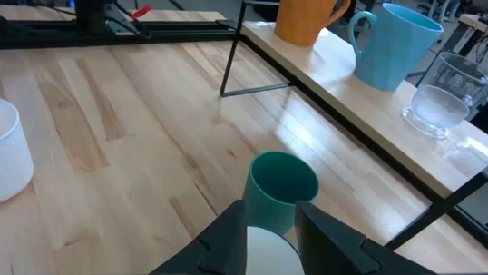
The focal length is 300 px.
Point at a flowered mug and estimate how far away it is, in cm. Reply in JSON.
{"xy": [270, 271], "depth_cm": 23.8}
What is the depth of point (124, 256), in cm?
31.4
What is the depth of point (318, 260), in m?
0.084
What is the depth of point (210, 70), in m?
0.644
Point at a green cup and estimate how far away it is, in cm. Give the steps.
Location: (278, 189)
Endpoints: (245, 182), (310, 202)
Size in pixels = √((310 − 245)² + (202 − 182)²) = 68 px
Real size ≈ 7.8 cm
Distance = focal length × real size / size in pixels = 300 × 7.8 / 68 = 34.4 cm
